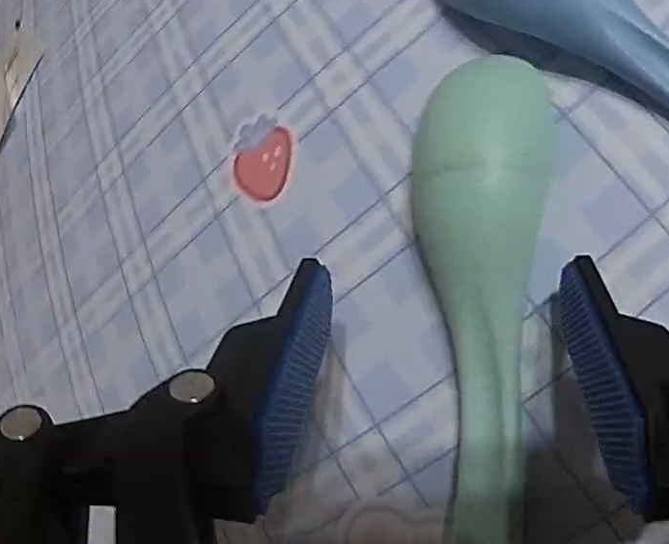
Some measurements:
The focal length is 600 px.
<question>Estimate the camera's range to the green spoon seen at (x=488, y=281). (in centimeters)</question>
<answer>approx. 13.0 cm</answer>
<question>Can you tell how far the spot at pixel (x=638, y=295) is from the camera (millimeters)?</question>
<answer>approx. 121 mm</answer>
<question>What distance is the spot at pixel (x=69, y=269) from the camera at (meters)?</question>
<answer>approx. 0.239 m</answer>
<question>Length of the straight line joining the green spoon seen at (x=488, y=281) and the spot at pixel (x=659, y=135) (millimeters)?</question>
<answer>approx. 54 mm</answer>
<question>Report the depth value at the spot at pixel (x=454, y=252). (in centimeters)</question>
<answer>approx. 13.3 cm</answer>
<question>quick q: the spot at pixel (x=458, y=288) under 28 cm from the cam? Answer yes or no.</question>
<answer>yes</answer>
